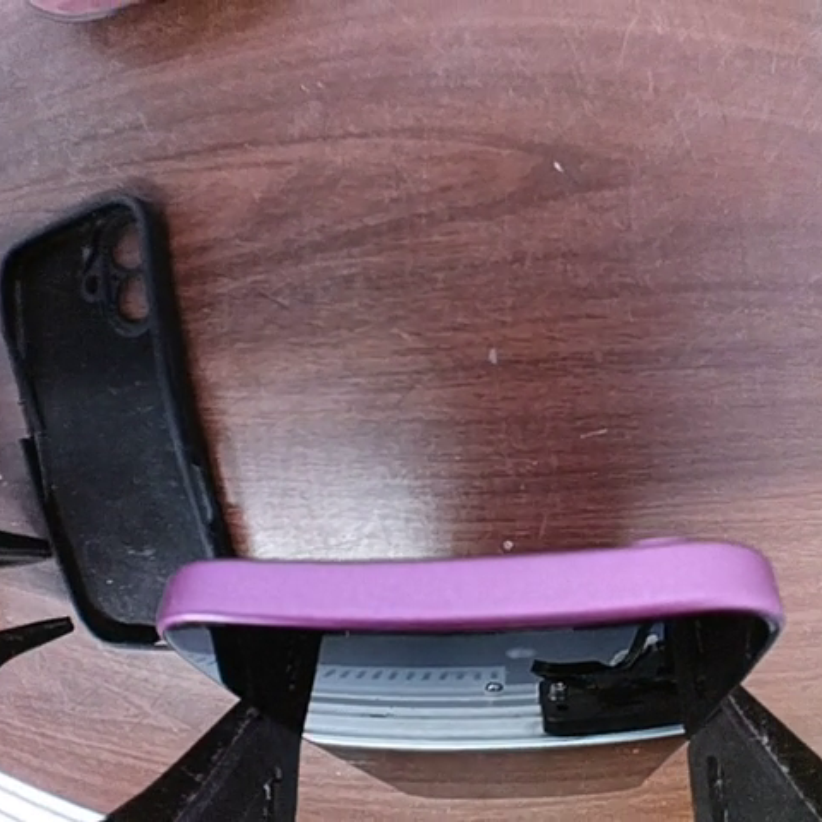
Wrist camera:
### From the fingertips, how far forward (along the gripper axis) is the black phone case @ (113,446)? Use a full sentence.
Moving straight along its axis, the tool tip reaches the level of the black phone case @ (113,446) after 3.4 inches.

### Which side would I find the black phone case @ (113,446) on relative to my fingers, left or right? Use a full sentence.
The side of the gripper that the black phone case @ (113,446) is on is the left.

